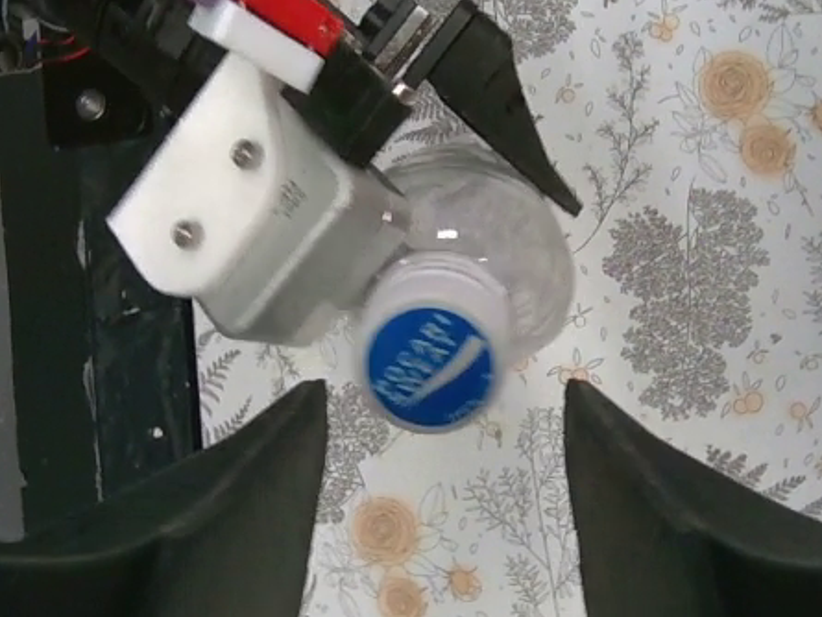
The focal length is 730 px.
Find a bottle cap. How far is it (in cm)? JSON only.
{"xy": [436, 322], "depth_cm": 14.0}
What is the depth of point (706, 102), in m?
0.41
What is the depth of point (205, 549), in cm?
7.5
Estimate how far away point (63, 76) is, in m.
0.46
